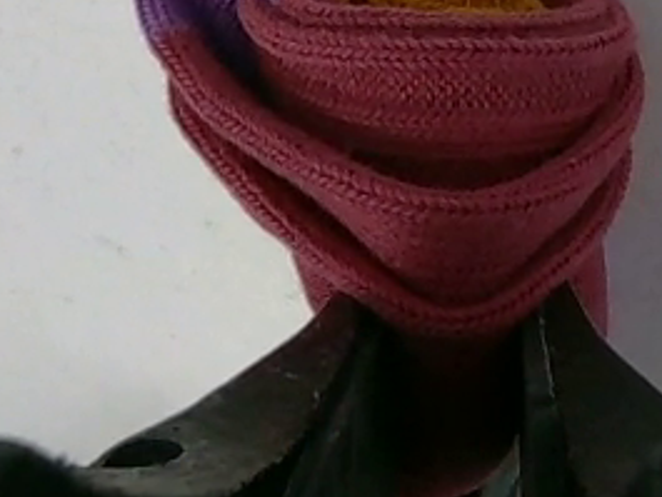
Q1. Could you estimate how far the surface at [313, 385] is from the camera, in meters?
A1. Roughly 0.094 m from the viewpoint.

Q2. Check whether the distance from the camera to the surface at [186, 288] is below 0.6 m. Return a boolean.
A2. true

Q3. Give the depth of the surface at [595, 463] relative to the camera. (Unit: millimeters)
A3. Its depth is about 70 mm.

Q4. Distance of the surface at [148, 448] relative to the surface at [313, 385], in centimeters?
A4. The distance is about 1.8 cm.

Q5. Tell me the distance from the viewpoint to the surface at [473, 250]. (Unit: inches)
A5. About 4.5 in.

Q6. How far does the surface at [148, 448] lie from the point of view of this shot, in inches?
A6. That's 3.2 in.

